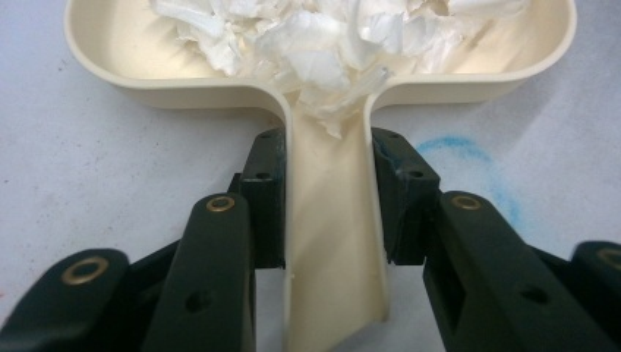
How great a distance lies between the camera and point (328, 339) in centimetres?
8.8

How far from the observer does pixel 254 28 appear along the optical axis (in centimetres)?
10.7

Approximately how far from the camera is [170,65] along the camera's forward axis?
110 millimetres

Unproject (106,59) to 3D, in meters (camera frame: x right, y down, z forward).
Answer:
(-0.070, -0.040, 0.108)

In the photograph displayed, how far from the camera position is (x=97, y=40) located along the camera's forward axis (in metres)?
0.106

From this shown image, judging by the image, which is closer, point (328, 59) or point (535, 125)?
point (328, 59)

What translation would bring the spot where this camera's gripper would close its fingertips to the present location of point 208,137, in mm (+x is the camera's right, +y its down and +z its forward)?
(-45, -11, 18)

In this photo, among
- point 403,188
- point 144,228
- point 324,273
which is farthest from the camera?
point 144,228

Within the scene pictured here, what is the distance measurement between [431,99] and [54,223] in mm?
142

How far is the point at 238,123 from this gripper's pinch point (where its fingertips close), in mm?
41

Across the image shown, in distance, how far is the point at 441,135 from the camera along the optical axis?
0.124 meters

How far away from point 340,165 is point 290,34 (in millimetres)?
42

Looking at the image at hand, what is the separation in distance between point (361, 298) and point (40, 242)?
0.118 metres

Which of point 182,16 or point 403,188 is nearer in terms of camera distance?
point 403,188

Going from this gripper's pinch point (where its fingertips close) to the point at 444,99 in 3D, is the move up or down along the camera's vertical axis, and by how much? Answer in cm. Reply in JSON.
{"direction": "up", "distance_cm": 2.0}

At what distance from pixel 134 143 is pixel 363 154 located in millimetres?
92

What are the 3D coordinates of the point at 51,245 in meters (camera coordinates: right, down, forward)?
(-0.096, 0.026, 0.117)

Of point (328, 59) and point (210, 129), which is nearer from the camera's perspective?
point (328, 59)

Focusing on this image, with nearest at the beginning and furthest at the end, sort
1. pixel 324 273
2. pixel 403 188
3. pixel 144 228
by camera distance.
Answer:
1. pixel 403 188
2. pixel 324 273
3. pixel 144 228

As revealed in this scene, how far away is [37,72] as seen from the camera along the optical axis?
131mm

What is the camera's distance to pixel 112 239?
0.117 m

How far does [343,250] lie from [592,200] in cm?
9.9

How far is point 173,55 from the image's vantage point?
11.1 cm

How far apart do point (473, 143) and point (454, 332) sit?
8.3cm

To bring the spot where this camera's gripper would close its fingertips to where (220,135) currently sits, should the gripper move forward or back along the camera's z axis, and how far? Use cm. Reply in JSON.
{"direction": "forward", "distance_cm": 1.8}

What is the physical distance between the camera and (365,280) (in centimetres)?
9.5

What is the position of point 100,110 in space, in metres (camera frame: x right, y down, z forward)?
(-0.085, -0.027, 0.128)
